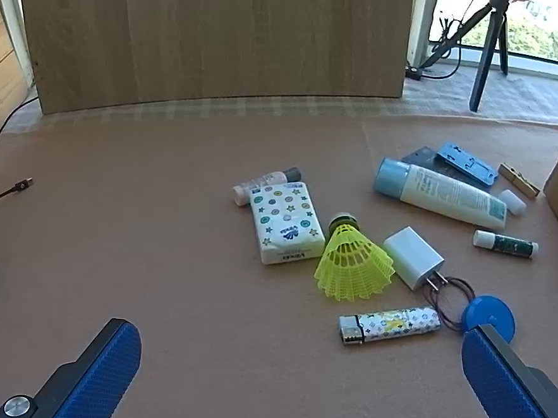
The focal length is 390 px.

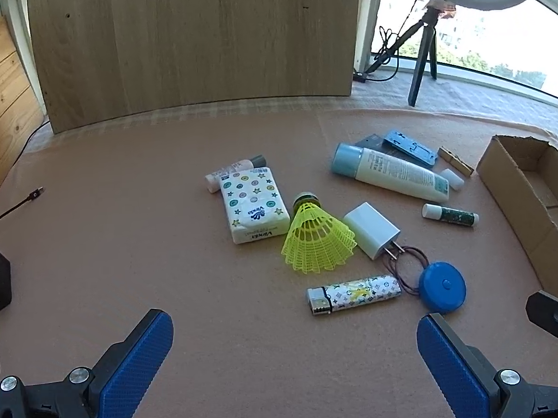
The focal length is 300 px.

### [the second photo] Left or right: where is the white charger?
Right

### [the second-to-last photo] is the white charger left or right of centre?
Right

